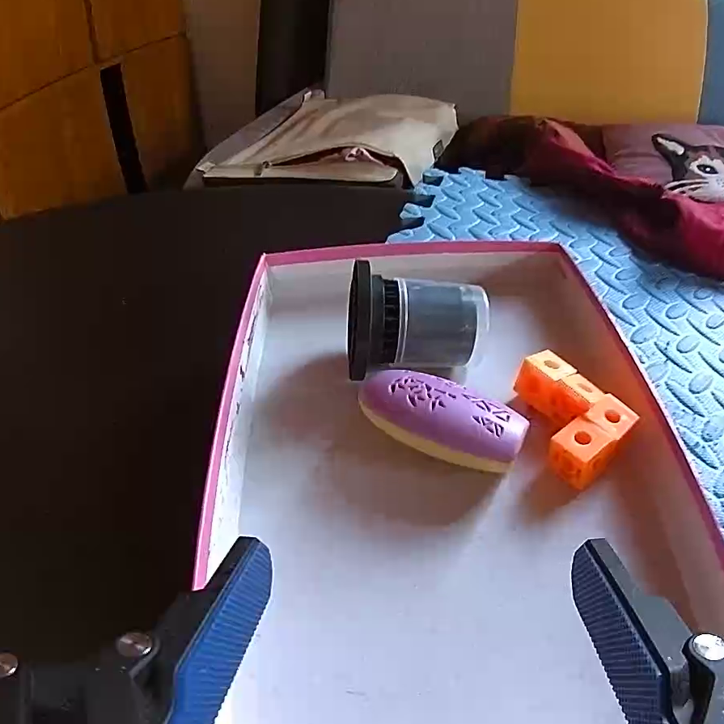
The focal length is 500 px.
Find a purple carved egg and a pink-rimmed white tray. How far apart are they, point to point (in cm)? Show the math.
Purple carved egg: pixel (434, 416), depth ≈ 19.8 cm
Pink-rimmed white tray: pixel (421, 712), depth ≈ 14.6 cm
Gap across the image ≈ 10.0 cm
Depth gap = 19.8 − 14.6 = 5.2 cm
Distance = √(gap across the image² + depth gap²) = √(10.0² + 5.2²) = 11.3 cm
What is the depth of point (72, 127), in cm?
70.8
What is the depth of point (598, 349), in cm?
24.9
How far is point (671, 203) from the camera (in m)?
0.33
